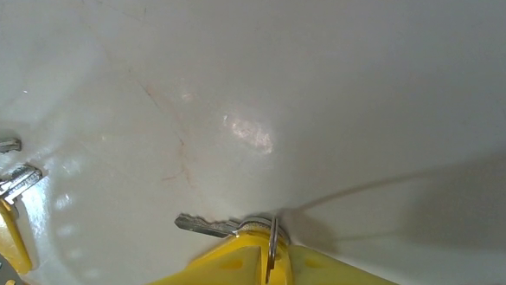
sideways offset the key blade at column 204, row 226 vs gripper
Left: 2.3 centimeters.
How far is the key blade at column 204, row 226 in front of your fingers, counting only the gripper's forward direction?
Roughly 1.9 centimeters.
